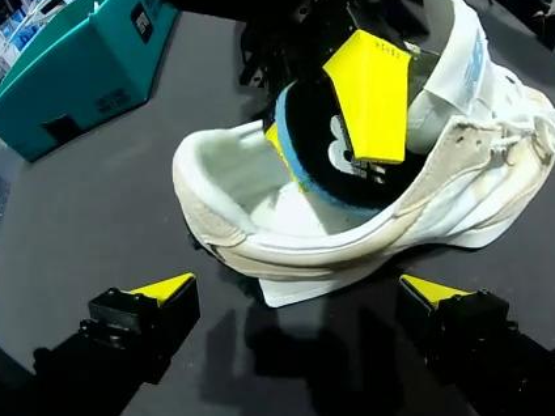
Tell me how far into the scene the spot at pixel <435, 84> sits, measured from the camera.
73 millimetres.
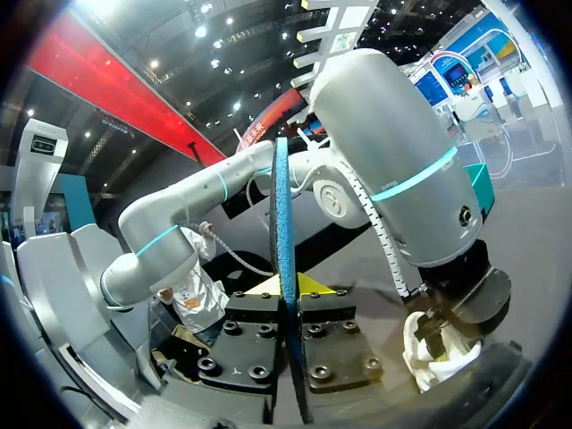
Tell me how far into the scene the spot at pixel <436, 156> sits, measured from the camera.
99 millimetres.
